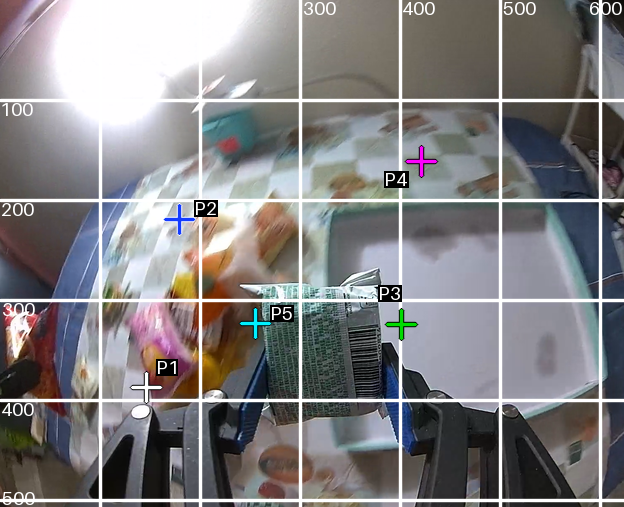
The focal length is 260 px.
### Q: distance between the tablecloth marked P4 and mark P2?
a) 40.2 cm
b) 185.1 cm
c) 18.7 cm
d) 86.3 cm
a

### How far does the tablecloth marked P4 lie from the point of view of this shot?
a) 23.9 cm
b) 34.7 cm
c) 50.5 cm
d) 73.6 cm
b

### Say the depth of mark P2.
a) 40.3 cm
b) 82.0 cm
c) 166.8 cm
a

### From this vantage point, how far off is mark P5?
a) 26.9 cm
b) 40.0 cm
a

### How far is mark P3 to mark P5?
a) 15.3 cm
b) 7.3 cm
a

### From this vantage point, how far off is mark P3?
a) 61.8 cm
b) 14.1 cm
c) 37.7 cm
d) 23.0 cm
d

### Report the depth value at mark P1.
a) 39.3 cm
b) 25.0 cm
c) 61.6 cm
b

